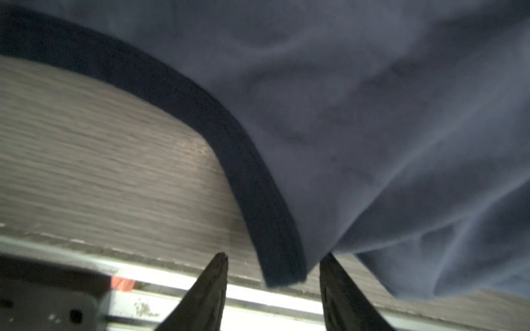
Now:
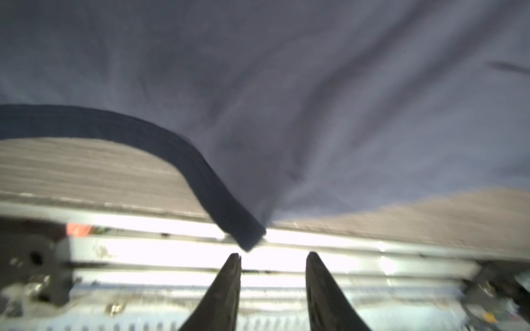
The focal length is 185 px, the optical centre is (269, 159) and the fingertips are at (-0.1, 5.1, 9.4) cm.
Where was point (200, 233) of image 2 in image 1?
[249, 298]
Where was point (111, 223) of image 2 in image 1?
[158, 280]
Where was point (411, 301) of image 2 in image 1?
out of view
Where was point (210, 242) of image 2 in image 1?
[258, 310]
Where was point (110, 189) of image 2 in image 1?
[166, 243]
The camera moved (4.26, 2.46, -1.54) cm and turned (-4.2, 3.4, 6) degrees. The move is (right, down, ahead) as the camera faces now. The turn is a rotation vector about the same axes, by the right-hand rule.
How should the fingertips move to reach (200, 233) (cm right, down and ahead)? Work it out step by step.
Same point in image 1: (249, 298)
Lens distortion: small
Without the rotation = (249, 298) rotated by (4.2, -3.4, -6) degrees = (252, 280)
Disparity in x = 252 - 200 = 52 px
Pixels from centre = 252 - 269 = -17 px
Depth = (focal length * move right - pixels from centre * move ahead) / disparity = (185 * 4.26 - (-17) * (-1.54)) / 52 = (788.1 - 26.18) / 52 = 761.92 / 52 = 14.7 cm
Right of the camera ≈ -5.5 cm
Down from the camera ≈ 5.5 cm
From the fingertips = (right, down, depth) - fingertips = (-5.5, 5.5, 14.7) - (-0.1, 5.1, 9.4) = (-5.4, 0.4, 5.3) cm
Between the fingers? no
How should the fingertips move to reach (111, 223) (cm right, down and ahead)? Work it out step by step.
Same point in image 1: (158, 280)
Lens distortion: small
Without the rotation = (158, 280) rotated by (4.2, -3.4, -6) degrees = (161, 276)
Disparity in y = 276 - 223 = 53 px
Pixels from centre = 276 - 159 = 117 px
Depth = (focal length * move down - pixels from centre * move ahead) / disparity = (185 * 2.46 - 117 * (-1.54)) / 53 = (455.1 - (-180.18)) / 53 = 635.28 / 53 = 12.0 cm
Right of the camera ≈ -10.3 cm
Down from the camera ≈ 3.9 cm
From the fingertips = (right, down, depth) - fingertips = (-10.3, 3.9, 12.0) - (-0.1, 5.1, 9.4) = (-10.2, -1.2, 2.6) cm
Between the fingers? no
